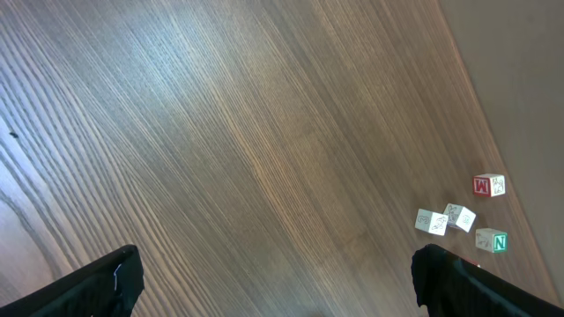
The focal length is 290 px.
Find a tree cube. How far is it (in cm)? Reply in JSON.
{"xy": [488, 183], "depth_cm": 44.3}
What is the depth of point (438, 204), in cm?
44.9
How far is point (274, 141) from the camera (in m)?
0.368
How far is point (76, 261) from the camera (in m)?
0.305
